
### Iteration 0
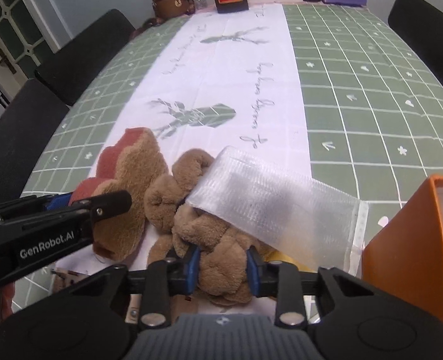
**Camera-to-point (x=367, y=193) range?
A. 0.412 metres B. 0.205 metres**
B

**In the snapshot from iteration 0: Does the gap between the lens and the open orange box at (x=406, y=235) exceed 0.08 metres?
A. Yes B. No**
A


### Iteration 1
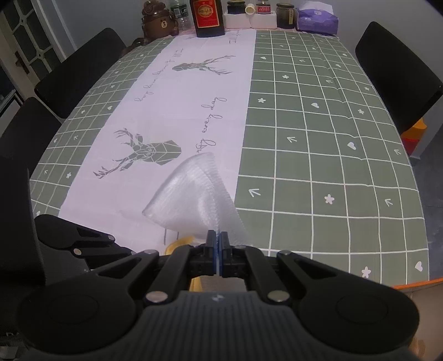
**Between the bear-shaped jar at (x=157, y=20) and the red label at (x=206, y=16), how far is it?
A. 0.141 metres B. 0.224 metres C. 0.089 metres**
B

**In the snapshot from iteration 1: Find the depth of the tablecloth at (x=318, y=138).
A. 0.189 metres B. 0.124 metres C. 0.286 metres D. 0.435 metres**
C

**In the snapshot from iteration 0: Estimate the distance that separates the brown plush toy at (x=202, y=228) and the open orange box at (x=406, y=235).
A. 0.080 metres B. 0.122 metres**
B

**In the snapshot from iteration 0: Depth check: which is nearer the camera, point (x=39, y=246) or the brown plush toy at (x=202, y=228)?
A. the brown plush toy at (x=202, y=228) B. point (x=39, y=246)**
B

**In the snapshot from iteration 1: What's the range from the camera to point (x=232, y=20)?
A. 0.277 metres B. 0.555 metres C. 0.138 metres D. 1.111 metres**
B

